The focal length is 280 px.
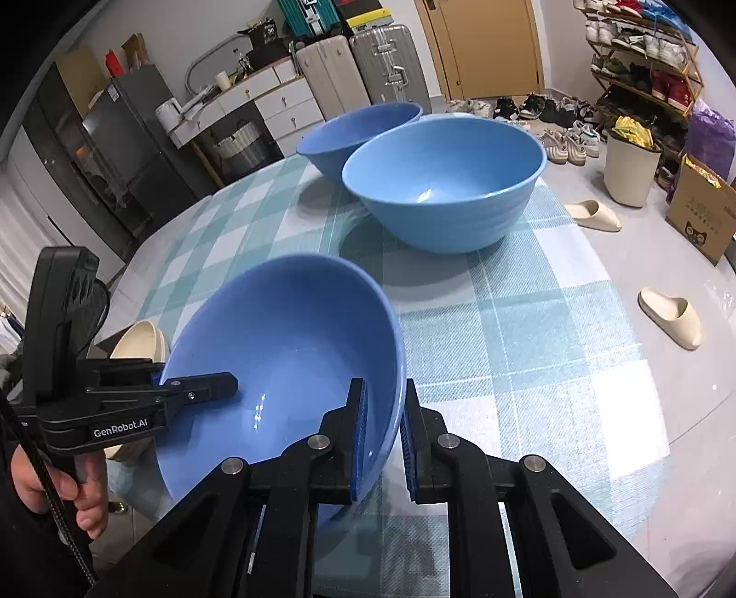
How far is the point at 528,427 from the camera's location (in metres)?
0.151

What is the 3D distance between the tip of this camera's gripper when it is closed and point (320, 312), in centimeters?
8.1

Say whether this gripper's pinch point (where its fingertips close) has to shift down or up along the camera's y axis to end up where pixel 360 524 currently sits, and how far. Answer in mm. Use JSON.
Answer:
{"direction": "down", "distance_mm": 95}

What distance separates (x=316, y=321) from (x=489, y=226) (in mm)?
139

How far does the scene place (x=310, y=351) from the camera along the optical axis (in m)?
0.199

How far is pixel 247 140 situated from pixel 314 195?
162.6 cm

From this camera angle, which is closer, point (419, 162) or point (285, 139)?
point (419, 162)

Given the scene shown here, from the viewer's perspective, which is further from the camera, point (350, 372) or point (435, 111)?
point (435, 111)

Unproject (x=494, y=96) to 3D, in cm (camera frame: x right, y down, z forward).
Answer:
(92.2, -179.5, 160.6)

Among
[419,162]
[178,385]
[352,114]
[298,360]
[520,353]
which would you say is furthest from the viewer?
[352,114]

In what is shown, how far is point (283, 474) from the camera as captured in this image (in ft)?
0.208

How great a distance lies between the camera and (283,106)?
1261 millimetres

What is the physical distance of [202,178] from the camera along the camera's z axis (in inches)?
64.12

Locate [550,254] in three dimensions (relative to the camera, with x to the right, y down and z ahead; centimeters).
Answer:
(15.2, -5.8, 21.4)

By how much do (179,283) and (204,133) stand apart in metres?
1.963

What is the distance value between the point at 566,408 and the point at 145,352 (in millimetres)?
479

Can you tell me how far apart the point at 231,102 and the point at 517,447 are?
197.7 cm

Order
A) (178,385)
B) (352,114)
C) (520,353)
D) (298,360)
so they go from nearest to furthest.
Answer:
(178,385)
(520,353)
(298,360)
(352,114)

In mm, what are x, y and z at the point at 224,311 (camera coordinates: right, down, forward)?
(-113, -6, 183)

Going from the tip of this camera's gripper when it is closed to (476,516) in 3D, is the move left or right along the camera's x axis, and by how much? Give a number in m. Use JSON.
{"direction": "right", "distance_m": 0.021}

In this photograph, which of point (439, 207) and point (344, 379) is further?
point (344, 379)

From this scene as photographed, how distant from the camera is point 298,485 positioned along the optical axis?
0.196 ft

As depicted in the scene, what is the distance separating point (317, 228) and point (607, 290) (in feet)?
1.048

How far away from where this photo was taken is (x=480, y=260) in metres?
0.232

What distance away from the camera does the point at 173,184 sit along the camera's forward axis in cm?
145.6

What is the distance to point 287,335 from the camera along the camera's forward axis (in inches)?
7.98

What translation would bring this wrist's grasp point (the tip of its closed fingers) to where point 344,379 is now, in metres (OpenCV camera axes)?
(-0.024, 0.003, 0.050)
